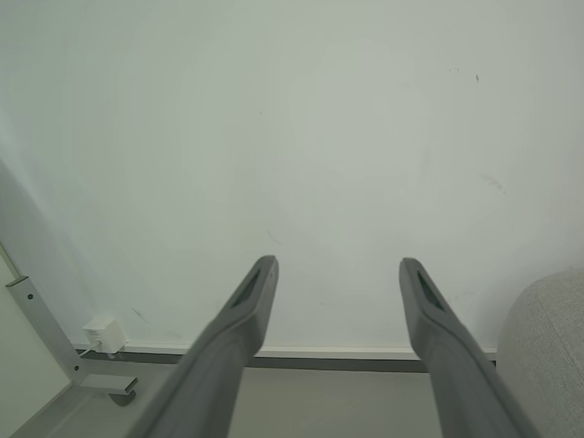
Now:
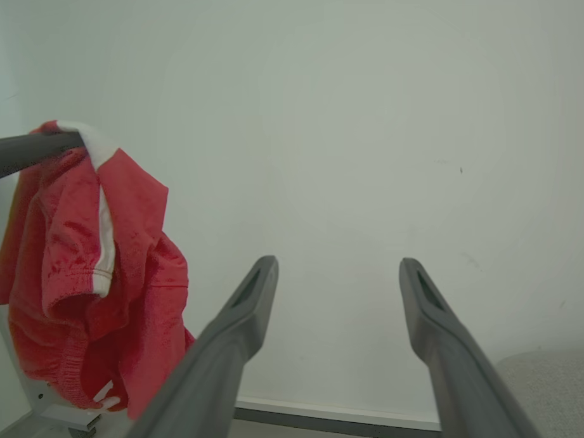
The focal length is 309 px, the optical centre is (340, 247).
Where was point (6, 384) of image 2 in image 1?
[40, 361]
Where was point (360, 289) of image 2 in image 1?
[374, 227]
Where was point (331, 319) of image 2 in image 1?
[347, 262]
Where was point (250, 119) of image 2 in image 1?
[228, 48]
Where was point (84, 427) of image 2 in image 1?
[122, 391]
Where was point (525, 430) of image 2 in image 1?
on the gripper
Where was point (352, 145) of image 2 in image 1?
[348, 62]
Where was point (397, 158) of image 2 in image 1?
[401, 71]
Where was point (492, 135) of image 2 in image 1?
[511, 27]
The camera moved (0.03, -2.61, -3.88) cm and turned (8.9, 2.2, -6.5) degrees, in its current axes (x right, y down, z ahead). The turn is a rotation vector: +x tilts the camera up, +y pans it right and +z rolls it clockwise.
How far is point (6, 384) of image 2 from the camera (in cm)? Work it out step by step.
Same point in image 1: (40, 361)
Lens distortion: too large to triangulate
Depth ≈ 68.7 cm
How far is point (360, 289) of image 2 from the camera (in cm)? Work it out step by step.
Same point in image 1: (374, 227)
Lens distortion: small
Corrected for the turn = (374, 227) rotated by (-8.9, -2.2, 6.5) degrees = (361, 278)
Disparity in y = 278 - 289 = -11 px
Pixels from centre = 278 - 247 = 31 px
Depth = (focal length · move down - pixels from centre · move ahead) / disparity = (309 · (-2.61) - 31 · (-3.88)) / (-11) = (-806.49 - (-120.28)) / (-11) = -686.21 / (-11) = 62.4 cm
